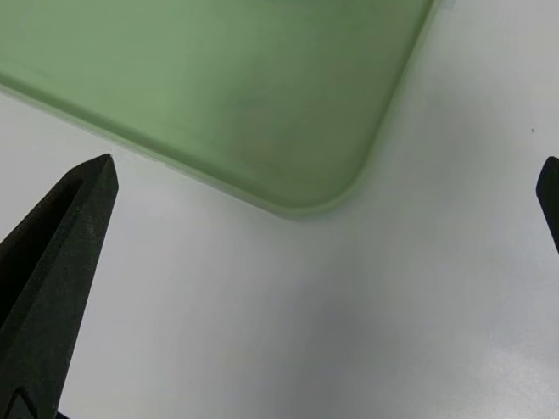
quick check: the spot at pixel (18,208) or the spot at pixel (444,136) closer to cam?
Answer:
The spot at pixel (444,136)
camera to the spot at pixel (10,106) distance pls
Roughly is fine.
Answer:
30cm
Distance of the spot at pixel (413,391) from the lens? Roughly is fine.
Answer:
24cm
